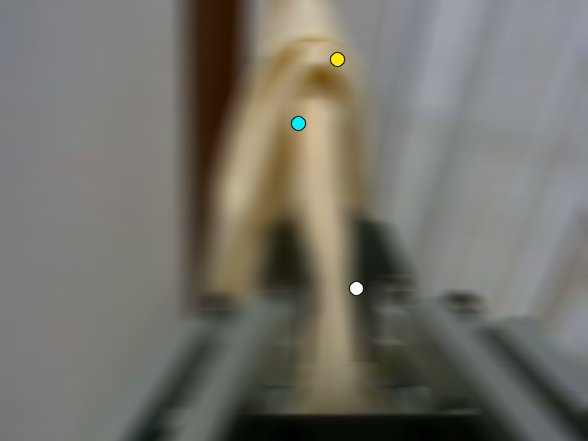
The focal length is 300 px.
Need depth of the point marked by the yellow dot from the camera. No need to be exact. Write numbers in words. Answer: one hundred thirty-two millimetres
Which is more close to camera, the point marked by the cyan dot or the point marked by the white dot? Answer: the point marked by the white dot
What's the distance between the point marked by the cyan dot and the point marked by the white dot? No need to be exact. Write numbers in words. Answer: fifty-seven millimetres
